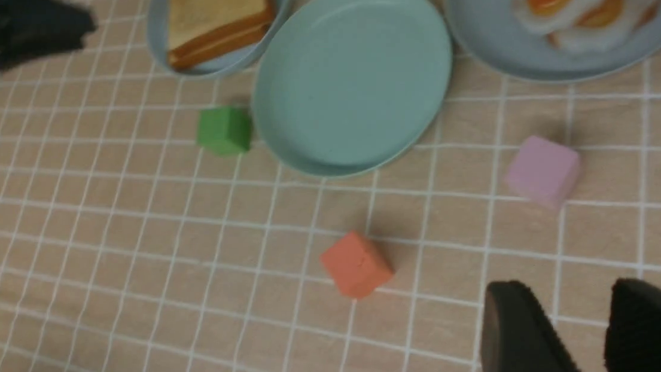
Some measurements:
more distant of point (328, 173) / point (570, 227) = point (328, 173)
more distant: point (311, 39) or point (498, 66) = point (311, 39)
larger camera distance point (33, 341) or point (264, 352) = point (33, 341)
